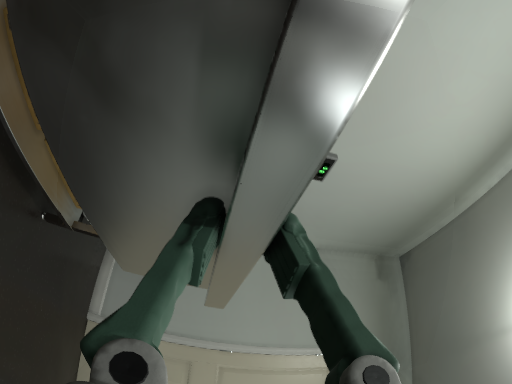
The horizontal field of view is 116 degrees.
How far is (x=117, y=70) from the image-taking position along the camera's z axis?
0.084 metres

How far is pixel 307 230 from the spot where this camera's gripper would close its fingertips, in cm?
191.4

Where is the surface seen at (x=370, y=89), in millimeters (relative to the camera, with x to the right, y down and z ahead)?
(504, -451, 972)

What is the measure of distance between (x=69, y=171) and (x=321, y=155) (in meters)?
0.160

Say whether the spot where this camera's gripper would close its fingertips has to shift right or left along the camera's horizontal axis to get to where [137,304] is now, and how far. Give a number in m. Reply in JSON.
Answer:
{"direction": "left", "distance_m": 0.028}

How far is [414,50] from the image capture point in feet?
2.568

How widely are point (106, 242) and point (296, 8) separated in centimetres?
26.6

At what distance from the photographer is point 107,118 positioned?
104 millimetres

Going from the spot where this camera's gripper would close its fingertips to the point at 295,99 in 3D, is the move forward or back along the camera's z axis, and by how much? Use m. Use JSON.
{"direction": "back", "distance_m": 0.078}

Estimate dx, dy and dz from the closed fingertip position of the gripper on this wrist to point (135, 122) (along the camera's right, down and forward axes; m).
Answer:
(-0.050, -0.052, -0.028)

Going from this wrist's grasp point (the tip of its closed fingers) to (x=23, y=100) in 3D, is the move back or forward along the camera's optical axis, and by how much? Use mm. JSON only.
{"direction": "forward", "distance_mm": 331}

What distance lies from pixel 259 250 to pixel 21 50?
0.515 ft

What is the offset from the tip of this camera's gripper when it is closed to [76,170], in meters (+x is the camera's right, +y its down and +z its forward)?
(-0.112, -0.034, 0.003)

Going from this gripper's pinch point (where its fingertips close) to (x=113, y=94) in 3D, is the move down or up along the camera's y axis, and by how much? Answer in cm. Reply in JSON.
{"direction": "up", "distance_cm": 6.2}

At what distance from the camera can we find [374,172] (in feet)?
4.559

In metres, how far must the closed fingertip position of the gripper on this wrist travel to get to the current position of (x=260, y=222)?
0.034

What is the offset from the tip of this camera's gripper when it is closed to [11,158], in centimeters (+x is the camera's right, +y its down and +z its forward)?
(-90.7, -14.5, 48.9)

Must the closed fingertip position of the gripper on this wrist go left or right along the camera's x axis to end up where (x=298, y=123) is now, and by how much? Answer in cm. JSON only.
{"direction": "right", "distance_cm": 1.7}

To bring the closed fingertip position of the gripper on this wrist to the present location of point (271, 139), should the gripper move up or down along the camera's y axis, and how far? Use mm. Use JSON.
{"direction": "up", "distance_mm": 34}

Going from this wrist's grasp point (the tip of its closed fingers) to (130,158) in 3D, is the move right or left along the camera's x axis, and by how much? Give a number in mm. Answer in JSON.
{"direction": "left", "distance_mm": 63}
